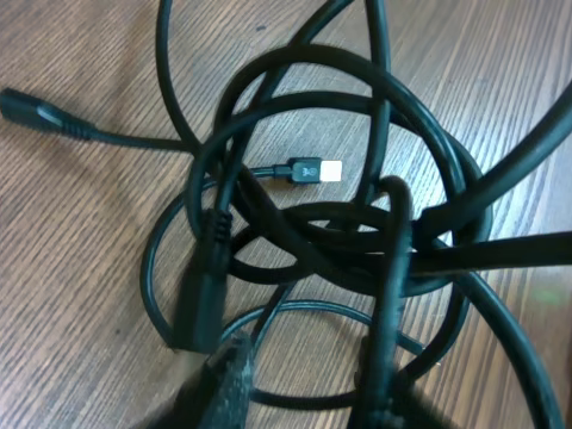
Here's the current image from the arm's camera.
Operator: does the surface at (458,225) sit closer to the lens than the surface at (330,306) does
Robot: yes
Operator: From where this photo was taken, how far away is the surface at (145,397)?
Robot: Estimated at 183 millimeters.
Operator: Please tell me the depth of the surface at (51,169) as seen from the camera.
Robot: It's 185 millimeters away.
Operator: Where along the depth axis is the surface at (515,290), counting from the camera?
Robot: Close to 294 millimeters.
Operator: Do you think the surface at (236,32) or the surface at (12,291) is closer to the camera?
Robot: The surface at (12,291) is nearer.
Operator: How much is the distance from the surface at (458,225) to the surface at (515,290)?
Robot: Approximately 260 millimeters.
